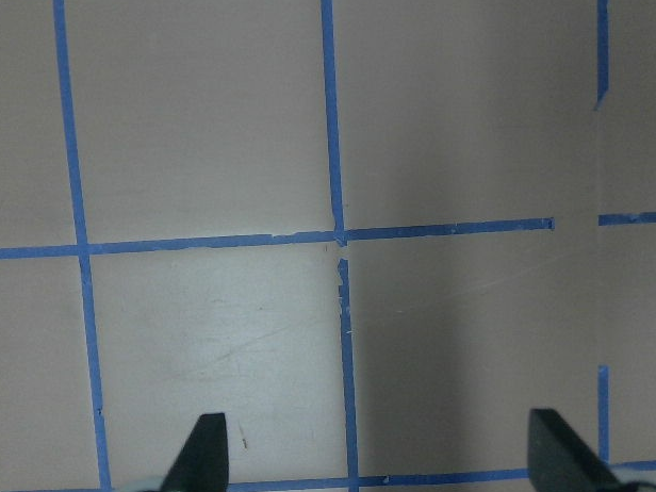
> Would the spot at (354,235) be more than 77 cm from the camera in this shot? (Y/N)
N
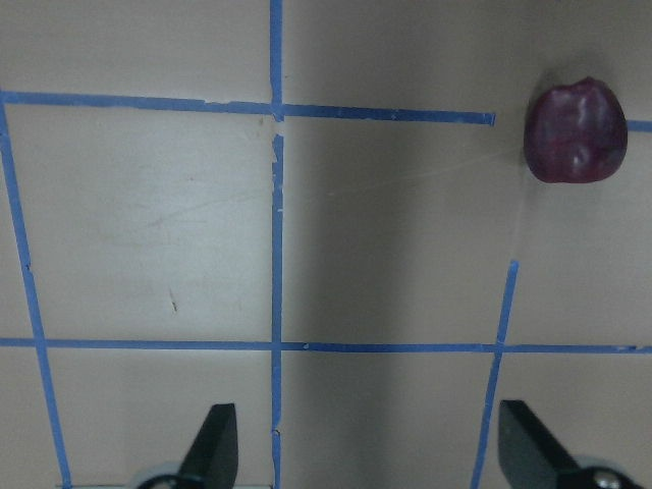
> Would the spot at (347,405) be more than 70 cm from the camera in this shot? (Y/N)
N
